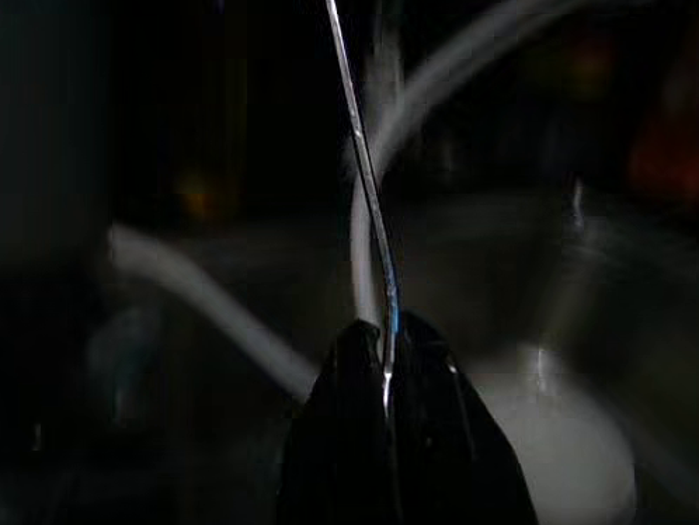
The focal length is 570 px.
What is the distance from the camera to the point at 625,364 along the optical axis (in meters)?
0.586

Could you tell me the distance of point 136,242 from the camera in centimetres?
37.6

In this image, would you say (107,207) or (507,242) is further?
(507,242)

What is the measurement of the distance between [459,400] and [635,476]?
510 millimetres

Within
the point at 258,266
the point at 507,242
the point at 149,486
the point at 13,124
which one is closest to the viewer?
the point at 149,486

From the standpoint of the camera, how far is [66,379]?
24.4 cm

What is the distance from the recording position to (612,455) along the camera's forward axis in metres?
0.519

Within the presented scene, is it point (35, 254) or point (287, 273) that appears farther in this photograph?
point (287, 273)

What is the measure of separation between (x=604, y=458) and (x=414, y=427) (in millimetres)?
510

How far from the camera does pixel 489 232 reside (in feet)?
1.797

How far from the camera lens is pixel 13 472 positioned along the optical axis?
0.202 metres

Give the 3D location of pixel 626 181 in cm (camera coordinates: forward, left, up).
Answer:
(63.1, -30.5, 8.9)

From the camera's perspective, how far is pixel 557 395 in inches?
22.45

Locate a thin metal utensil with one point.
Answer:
(367, 163)

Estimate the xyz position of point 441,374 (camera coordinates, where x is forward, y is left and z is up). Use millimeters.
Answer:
(87, -14, -17)

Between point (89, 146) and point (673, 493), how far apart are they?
528 mm

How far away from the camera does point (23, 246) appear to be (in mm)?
325

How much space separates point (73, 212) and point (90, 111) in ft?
0.202
